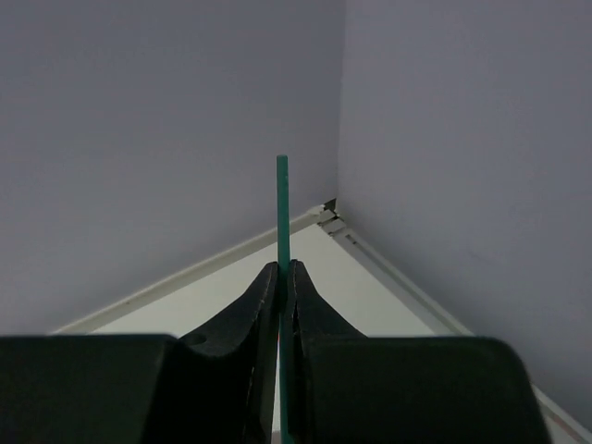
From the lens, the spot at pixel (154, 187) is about 435 mm away.
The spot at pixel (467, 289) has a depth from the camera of 448 mm.
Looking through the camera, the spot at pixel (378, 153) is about 487 mm away.
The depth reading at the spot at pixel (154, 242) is 478 mm.
